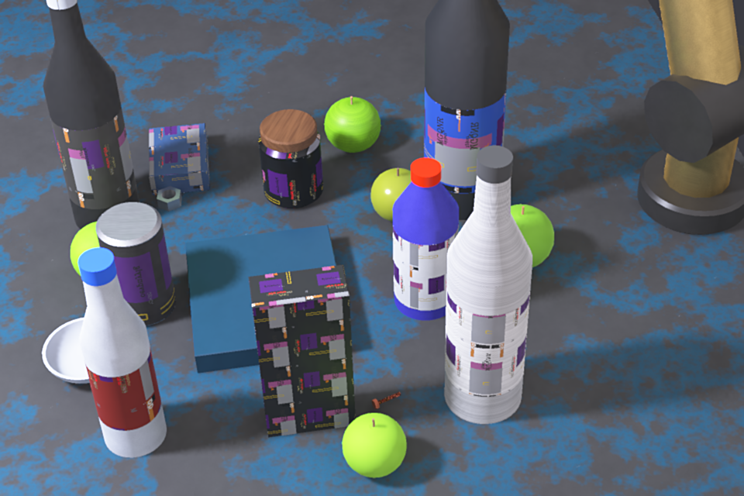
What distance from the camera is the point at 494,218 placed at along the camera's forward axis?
112.3 cm

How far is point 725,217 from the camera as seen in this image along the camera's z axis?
4.748 ft

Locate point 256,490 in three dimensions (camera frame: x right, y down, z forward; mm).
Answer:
(-108, 226, 1222)

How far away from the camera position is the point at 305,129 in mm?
1462

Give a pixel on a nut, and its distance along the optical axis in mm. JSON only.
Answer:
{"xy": [167, 195], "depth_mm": 1527}

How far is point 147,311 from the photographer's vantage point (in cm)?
136.2

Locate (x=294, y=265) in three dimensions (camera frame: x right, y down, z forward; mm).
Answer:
(-82, 19, 1405)

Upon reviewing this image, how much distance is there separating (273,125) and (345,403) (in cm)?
36.8

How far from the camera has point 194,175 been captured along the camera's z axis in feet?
4.997

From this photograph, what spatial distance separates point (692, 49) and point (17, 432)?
779 mm

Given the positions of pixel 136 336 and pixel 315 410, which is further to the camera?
pixel 315 410

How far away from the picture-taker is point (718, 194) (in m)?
1.460

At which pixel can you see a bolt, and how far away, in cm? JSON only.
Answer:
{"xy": [378, 402], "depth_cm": 128.9}

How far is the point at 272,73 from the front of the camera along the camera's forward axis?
1711 mm

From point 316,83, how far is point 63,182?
34.9cm

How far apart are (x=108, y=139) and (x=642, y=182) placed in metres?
0.592

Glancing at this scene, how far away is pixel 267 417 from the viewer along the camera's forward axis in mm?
1247

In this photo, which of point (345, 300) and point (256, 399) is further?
point (256, 399)

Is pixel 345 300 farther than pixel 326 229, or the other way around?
pixel 326 229
